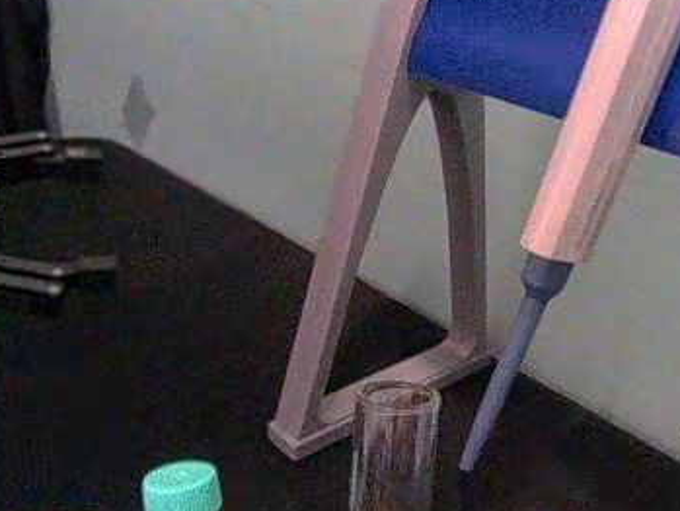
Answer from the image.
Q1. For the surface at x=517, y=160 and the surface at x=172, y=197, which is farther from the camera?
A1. surface at x=172, y=197

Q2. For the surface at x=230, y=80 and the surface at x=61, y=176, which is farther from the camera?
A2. surface at x=230, y=80

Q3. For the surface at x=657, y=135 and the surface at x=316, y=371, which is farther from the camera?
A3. surface at x=316, y=371

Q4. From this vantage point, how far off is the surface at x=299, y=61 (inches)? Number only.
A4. 24.0

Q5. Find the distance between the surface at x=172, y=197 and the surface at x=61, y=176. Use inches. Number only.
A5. 12.9

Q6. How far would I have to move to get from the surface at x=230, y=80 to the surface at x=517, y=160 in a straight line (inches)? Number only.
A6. 12.3

